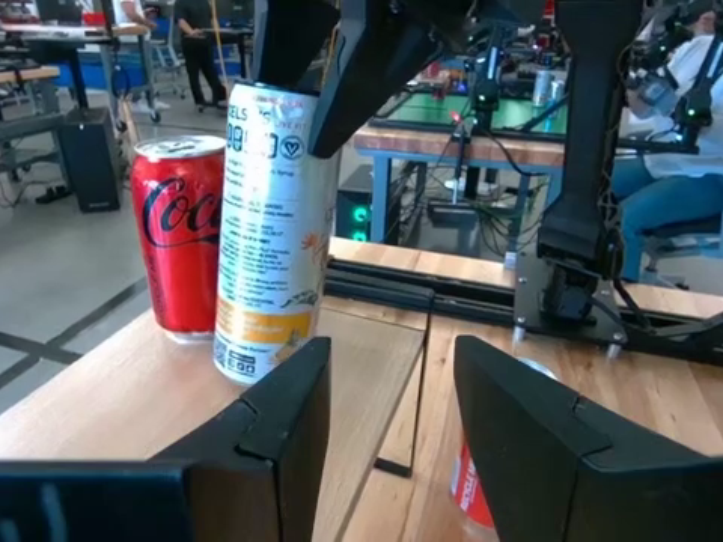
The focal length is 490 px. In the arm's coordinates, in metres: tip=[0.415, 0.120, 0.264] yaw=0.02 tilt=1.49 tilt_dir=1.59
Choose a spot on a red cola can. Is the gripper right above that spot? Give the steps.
Red cola can: pixel (178, 234)
Where the gripper would land: below the image
Offset right in the image ~ -0.114 m
Offset up in the image ~ 0.182 m
Image right, in the arm's axes = (cos(yaw), sin(yaw)) = (cos(0.02), sin(0.02)) = (1.000, 0.020)
Image up, in the arm's axes = (-sin(yaw), cos(yaw)) = (-0.020, 1.000)
Move = offset right * image right + offset up * image up = -0.114 * (1.000, 0.020) + 0.182 * (-0.020, 1.000) = (-0.118, 0.180) m
New position = tip + move = (0.415, 0.120) + (-0.118, 0.180) = (0.297, 0.300) m
Distance to move = sqrt((-0.118)**2 + 0.180**2) = 0.215 m
Lined up (within 0.02 m)? 0.215 >= 0.02, so no
